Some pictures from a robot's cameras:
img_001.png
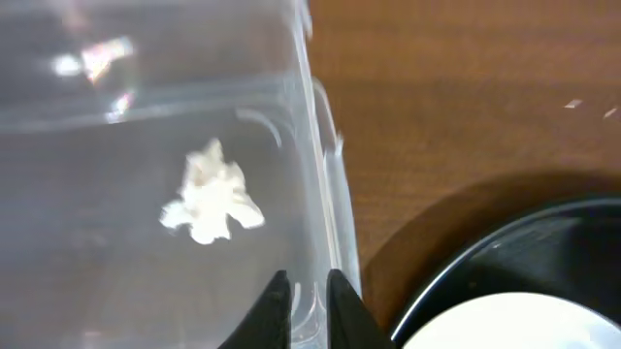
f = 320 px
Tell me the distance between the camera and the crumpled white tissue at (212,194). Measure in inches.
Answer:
8.4 inches
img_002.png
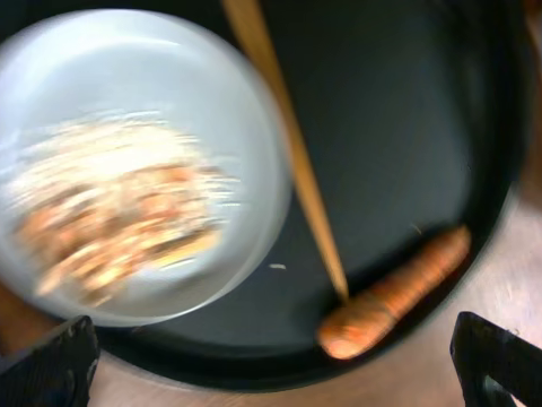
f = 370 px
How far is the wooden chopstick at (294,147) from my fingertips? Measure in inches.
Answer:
6.7 inches
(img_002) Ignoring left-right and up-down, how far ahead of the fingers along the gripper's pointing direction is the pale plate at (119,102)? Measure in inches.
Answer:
6.5 inches
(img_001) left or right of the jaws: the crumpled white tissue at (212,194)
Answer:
Left
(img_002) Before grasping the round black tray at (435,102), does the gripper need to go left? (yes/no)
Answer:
No
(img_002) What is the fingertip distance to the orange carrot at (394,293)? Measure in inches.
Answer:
7.2 inches
